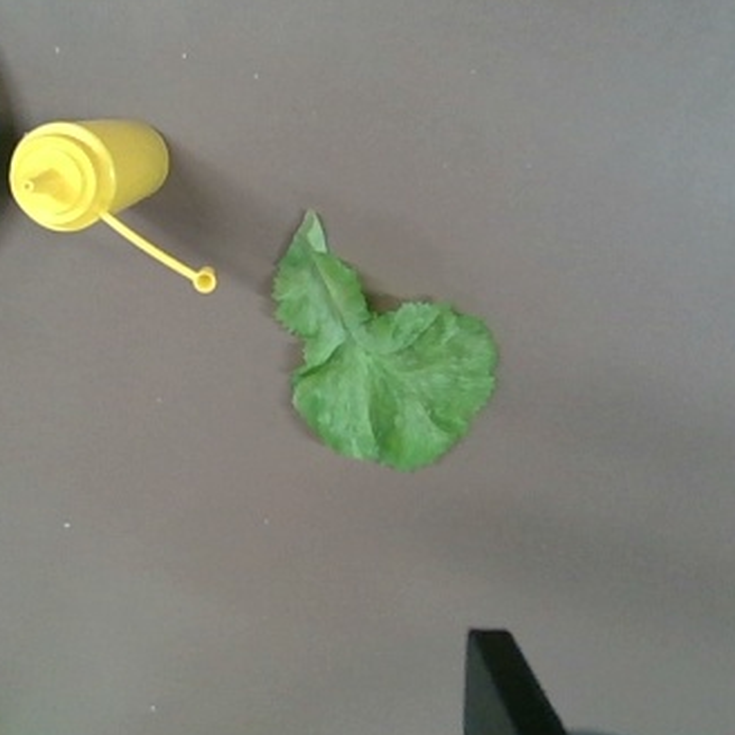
Would the gripper have to move left or right to meet the green lettuce leaf at 388,364?
right
What's the forward offset of the green lettuce leaf at 388,364 from the fingertips along the tool axis in meters?
approximately 0.365 meters
